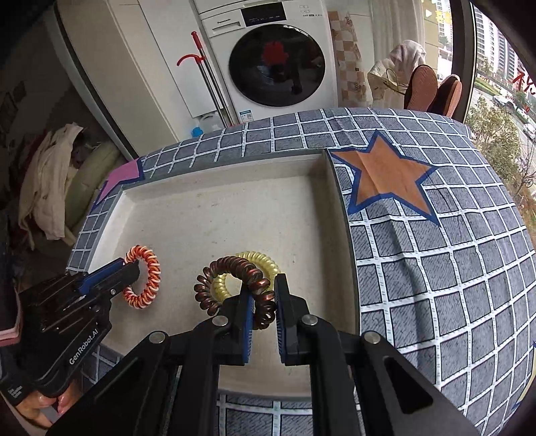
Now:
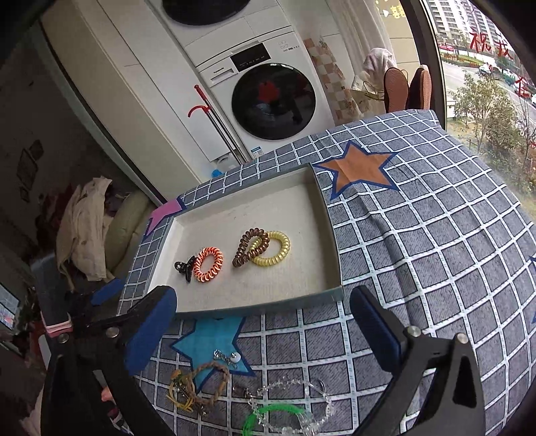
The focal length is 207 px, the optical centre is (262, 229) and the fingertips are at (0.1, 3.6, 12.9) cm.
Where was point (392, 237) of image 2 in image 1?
[426, 303]
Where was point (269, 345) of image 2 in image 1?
[230, 421]
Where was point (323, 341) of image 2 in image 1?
[303, 431]
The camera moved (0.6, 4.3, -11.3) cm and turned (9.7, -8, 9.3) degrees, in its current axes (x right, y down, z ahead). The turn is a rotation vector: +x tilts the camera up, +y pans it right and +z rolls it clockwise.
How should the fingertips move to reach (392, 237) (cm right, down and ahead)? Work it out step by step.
Match in image 1: (426, 303)
Lens distortion: too large to triangulate
Estimated depth ≈ 20.0 cm
Right of the camera ≈ 14.7 cm
Down from the camera ≈ 0.9 cm
Offset = (right, down, depth) - fingertips = (14.7, 0.9, 20.0) - (0.1, 3.6, 12.9) = (14.6, -2.7, 7.1) cm
Between the fingers? no
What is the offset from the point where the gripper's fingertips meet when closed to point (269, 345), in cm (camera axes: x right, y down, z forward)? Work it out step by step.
Match in image 1: (230, 421)
Lens distortion: too large to triangulate
Estimated depth ≈ 19.4 cm
Right of the camera ≈ 0.8 cm
Down from the camera ≈ 12.3 cm
Offset = (right, down, depth) - fingertips = (0.8, 12.3, 19.4) - (0.1, 3.6, 12.9) = (0.7, 8.7, 6.5) cm
Between the fingers? no
